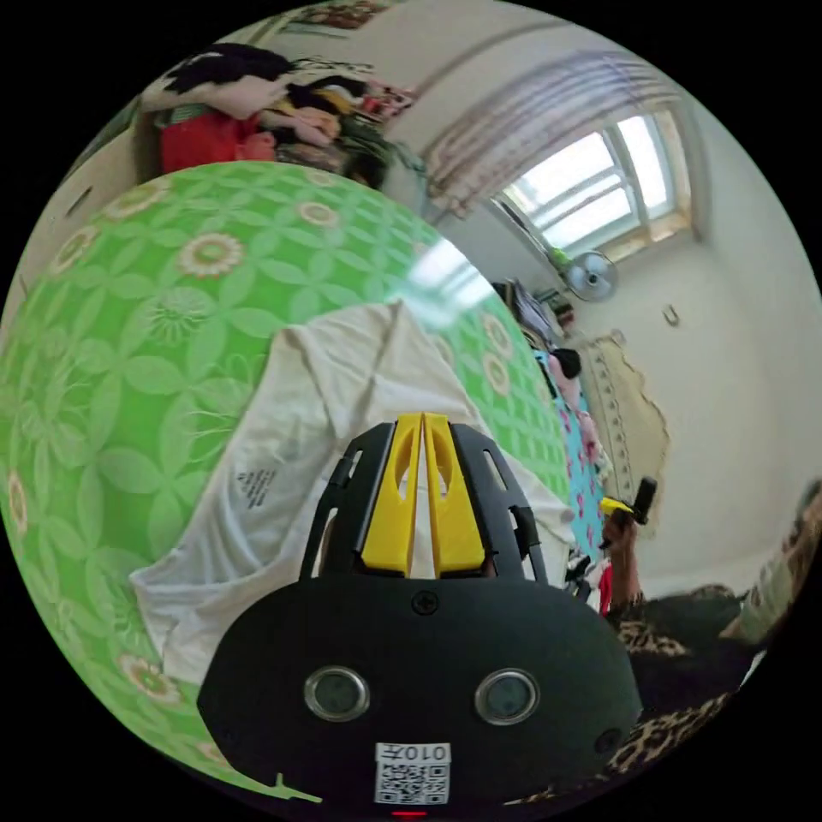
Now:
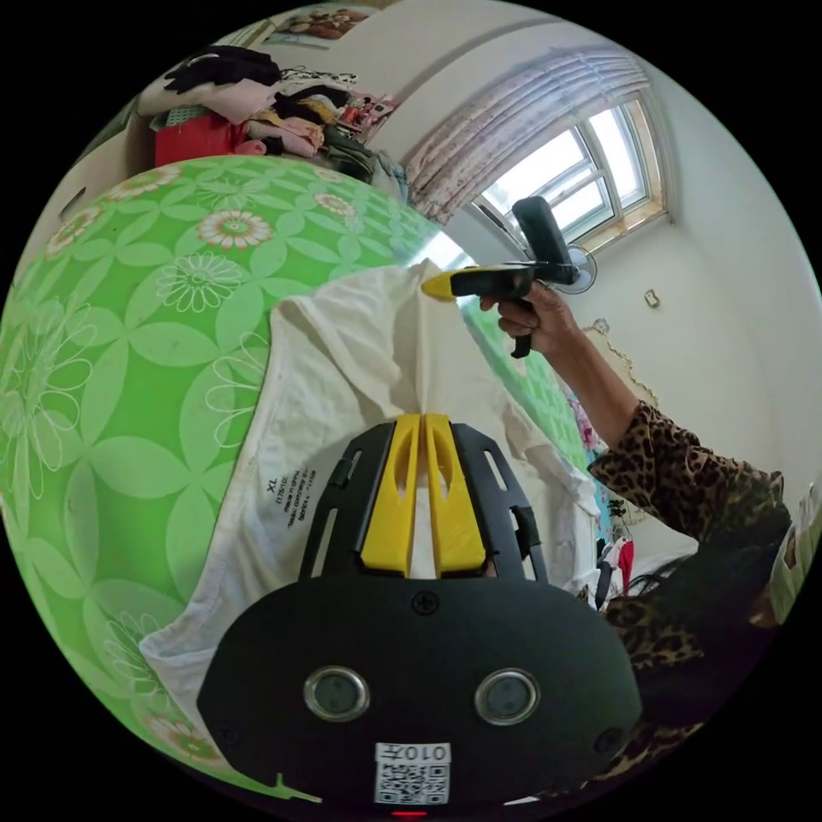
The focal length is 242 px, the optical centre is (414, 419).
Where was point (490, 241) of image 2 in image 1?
[509, 241]
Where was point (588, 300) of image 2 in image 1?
[605, 309]
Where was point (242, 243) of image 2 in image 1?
[215, 271]
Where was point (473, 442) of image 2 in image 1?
on the gripper
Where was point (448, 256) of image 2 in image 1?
[441, 264]
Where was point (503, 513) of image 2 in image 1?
on the gripper
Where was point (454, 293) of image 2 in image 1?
moved
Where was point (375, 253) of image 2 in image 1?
[350, 268]
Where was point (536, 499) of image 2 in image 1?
hidden
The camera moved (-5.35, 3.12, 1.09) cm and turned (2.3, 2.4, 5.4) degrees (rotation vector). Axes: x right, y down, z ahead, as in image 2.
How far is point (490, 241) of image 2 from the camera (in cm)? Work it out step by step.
Match in image 1: (509, 241)
Lens distortion: too large to triangulate
Estimated depth ~ 142.7 cm
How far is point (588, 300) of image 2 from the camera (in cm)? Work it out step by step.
Match in image 1: (605, 309)
Lens distortion: too large to triangulate
Estimated depth ~ 183.0 cm
